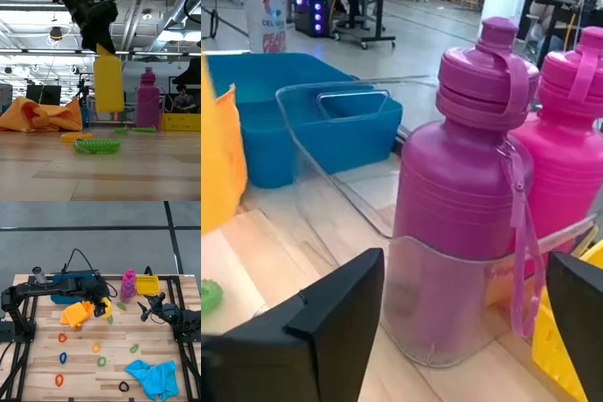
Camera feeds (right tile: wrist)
1. Would the jaws have to travel up or down in the wrist-cam image to be aimed directly at the magenta bottle seen at (579, 133)?
I'd say up.
2. How far does the hand have to reach forward to get level with the magenta bottle seen at (579, 133)?
It's 4.9 inches.
3. whats the distance gripper tips -> the purple bottle seen at (459, 212)
2.8 inches away.
4. right of the claw: the magenta bottle seen at (579, 133)? (Y/N)
Y
